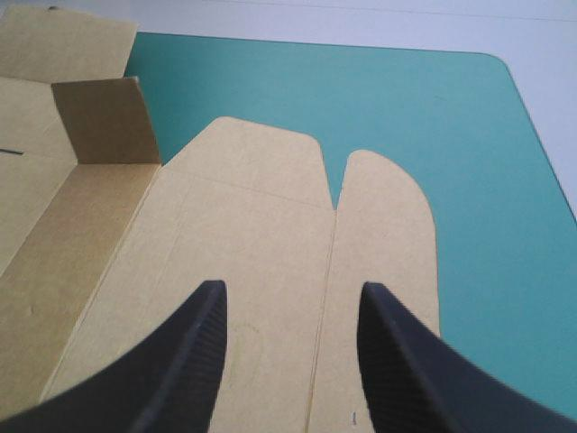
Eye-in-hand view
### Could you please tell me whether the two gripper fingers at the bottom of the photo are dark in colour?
Yes, both gripper fingers are dark.

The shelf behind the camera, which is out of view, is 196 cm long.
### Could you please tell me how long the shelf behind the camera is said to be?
The shelf is said to be 196 cm long.

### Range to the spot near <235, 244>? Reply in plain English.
The camera is separated from the spot near <235, 244> by 427 mm.

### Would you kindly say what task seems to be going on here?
The gripper seems to be about to fold or close a piece of cardboard packaging.

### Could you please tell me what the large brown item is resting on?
The large brown item is resting on a teal surface.

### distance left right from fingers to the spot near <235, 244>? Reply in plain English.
Relative to the jaws, the side-to-side position of the spot near <235, 244> is 52 mm left.

